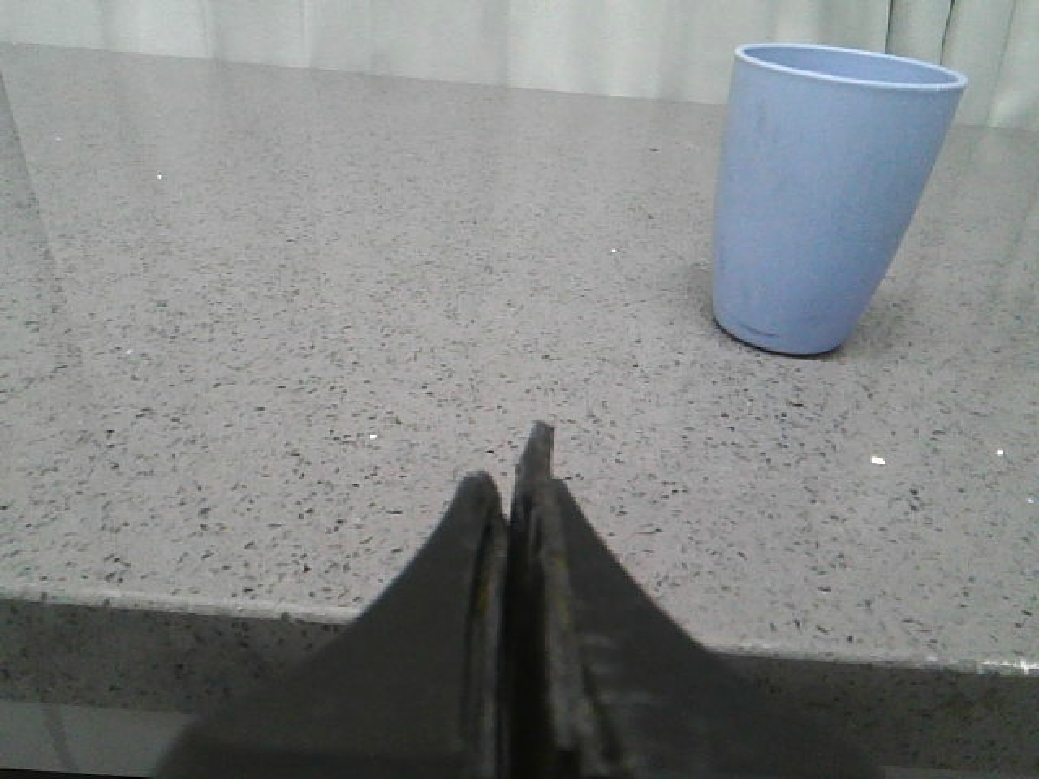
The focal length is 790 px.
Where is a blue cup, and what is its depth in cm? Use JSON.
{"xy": [835, 130], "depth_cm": 26.0}
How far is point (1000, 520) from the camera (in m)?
0.235
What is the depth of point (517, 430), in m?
0.255
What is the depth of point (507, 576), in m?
0.112
